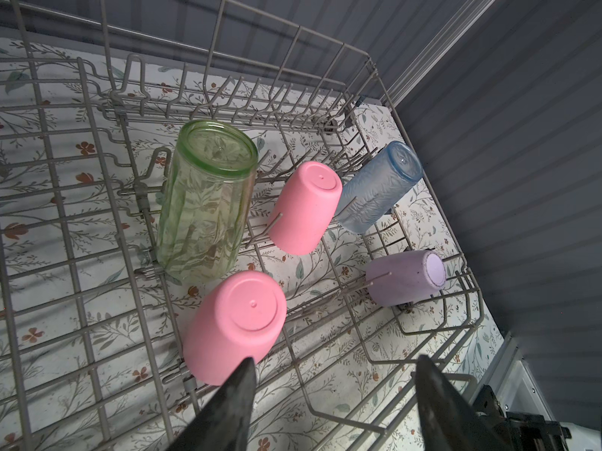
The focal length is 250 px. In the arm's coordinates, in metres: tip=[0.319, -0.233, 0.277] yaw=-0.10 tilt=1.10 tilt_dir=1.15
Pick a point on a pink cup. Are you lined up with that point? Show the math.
Pink cup: at (236, 327)
Where the gripper would land if it went straight down: (207, 385)
Error right in the image ≈ -0.011 m (as if seen from straight overhead; perspective puts the point's pixel right of the landing spot)
Error up in the image ≈ 0.032 m
Image right, in the arm's axes = (cos(yaw), sin(yaw)) = (cos(-0.10), sin(-0.10)) = (0.995, -0.100)
Image up, in the arm's axes = (-sin(yaw), cos(yaw)) = (0.100, 0.995)
Move = error right × image right + error up × image up = -0.011 × (0.995, -0.100) + 0.032 × (0.100, 0.995) = (-0.008, 0.033) m
Target = tip + move = (0.319, -0.233) + (-0.008, 0.033) = (0.311, -0.200) m
Distance to move = √((-0.008)² + 0.033²) = 0.034 m
Lined up (within 0.02 m)? 0.034 ≥ 0.02, so no
